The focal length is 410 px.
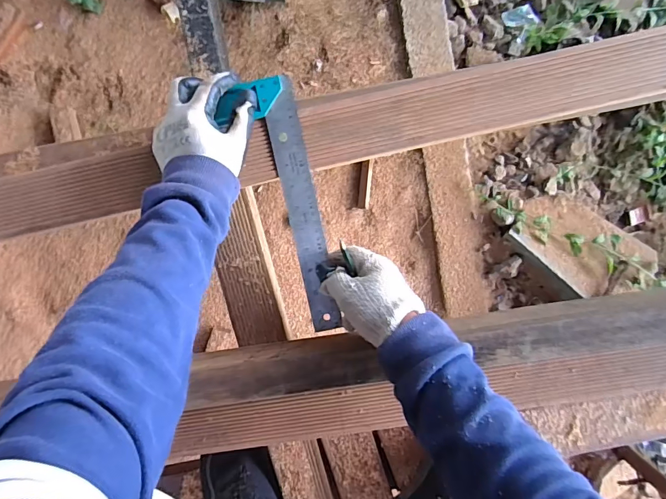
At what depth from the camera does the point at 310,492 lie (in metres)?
0.573

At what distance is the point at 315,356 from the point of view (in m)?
0.484

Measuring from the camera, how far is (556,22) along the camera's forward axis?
1.470 m

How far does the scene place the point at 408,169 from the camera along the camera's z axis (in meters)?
1.472

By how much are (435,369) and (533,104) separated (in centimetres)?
33.6

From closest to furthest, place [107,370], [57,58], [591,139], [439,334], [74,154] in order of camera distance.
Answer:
1. [107,370]
2. [439,334]
3. [74,154]
4. [57,58]
5. [591,139]

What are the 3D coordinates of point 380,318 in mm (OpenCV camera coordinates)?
(49, 71, 423)

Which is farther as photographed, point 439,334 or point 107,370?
point 439,334

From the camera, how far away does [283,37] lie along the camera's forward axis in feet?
4.688

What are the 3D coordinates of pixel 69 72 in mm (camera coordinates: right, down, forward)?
(-907, -610, 1419)

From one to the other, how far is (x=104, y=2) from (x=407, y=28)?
3.381 ft

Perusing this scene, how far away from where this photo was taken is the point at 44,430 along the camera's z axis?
0.752 ft

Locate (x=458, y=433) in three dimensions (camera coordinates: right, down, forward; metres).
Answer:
(0.110, 0.161, 0.360)

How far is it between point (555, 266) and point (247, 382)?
4.232 feet

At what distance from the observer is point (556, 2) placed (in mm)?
1498

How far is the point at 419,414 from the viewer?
15.68 inches

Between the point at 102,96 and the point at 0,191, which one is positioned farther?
the point at 102,96

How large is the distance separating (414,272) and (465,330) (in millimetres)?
1043

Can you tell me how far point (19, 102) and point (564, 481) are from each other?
1.821m

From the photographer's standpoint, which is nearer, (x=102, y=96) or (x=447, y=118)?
(x=447, y=118)

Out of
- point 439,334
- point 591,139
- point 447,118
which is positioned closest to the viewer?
point 439,334

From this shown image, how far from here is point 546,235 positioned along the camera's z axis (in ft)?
4.747

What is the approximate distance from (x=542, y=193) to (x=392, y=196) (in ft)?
1.788
